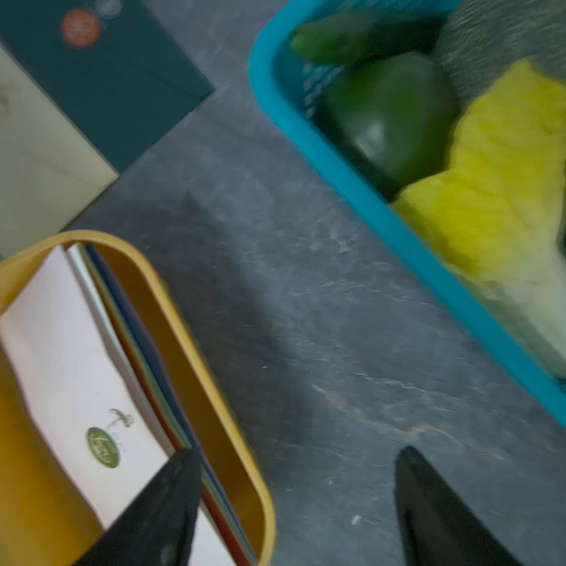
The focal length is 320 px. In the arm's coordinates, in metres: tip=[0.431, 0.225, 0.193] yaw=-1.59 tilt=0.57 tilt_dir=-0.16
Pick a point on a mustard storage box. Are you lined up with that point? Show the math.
Mustard storage box: at (17, 511)
Going straight down, the gripper lands at: (279, 368)
Error right in the picture: about -0.169 m
Error up in the picture: about -0.077 m
Picture right, in the arm's axes = (cos(yaw), sin(yaw)) = (cos(-1.59), sin(-1.59)) = (-0.019, -1.000)
Picture up, in the arm's axes = (-sin(yaw), cos(yaw)) = (1.000, -0.019)
Move = error right * picture right + error up * picture up = -0.169 * (-0.019, -1.000) + (-0.077) * (1.000, -0.019) = (-0.074, 0.170) m
Goal = tip + move = (0.431, 0.225) + (-0.074, 0.170) = (0.357, 0.395) m
Length of the move = sqrt((-0.074)^2 + 0.170^2) = 0.185 m
Lined up (within 0.02 m)? 0.185 >= 0.02, so no
